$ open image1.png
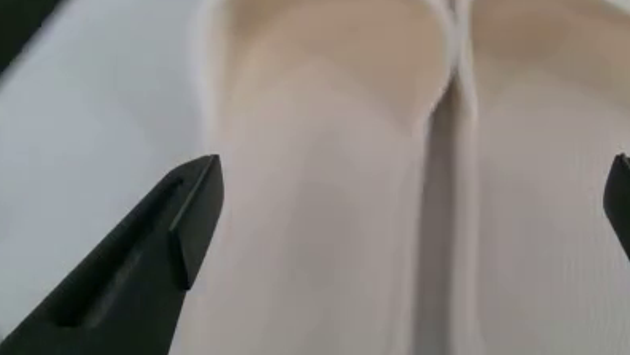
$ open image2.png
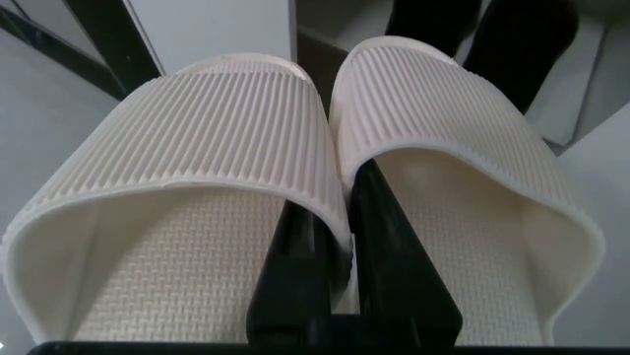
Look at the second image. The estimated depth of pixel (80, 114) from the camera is 75 centimeters.
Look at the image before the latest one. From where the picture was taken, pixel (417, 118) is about 22 centimeters away.
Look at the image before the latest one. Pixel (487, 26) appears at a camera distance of 24 centimeters.
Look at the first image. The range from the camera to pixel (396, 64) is 24 centimeters.
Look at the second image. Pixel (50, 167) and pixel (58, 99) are 19 centimeters apart.
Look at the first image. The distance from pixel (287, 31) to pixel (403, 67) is 6 centimeters.
